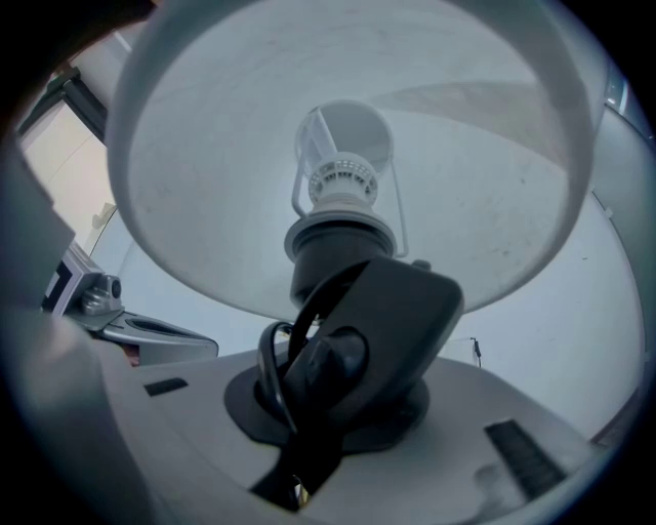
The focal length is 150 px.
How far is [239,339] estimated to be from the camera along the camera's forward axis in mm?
723

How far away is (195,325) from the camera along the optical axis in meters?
0.530

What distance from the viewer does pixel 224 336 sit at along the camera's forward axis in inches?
25.65
